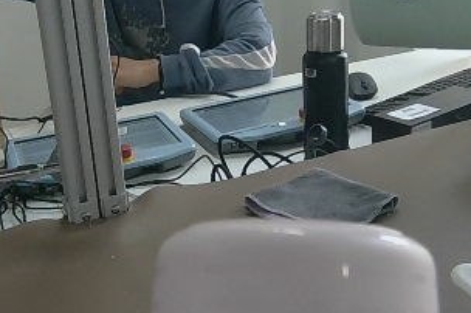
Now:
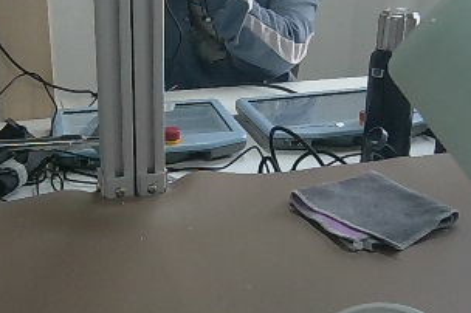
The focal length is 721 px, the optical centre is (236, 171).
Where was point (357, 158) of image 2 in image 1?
[301, 156]
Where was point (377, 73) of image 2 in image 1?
[310, 73]
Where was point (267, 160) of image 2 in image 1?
[218, 167]
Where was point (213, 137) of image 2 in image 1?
[163, 150]
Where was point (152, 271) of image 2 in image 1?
[128, 287]
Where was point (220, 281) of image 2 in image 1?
hidden
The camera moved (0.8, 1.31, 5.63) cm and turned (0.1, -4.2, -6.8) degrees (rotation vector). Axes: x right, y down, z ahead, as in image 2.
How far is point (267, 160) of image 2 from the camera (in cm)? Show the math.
Same point in image 1: (218, 167)
Lens distortion: small
Corrected for the turn = (218, 167) rotated by (-0.1, 4.2, 6.8) degrees = (271, 169)
Parallax in y = 169 - 160 = 9 px, too small to triangulate
Estimated depth ~ 91.9 cm
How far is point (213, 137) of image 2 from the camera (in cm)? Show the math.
Same point in image 1: (163, 150)
Lens distortion: small
Corrected for the turn = (163, 150) rotated by (-0.1, 4.2, 6.8) degrees = (219, 146)
Parallax in y = 146 - 137 = 9 px, too small to triangulate
Estimated depth ~ 113.6 cm
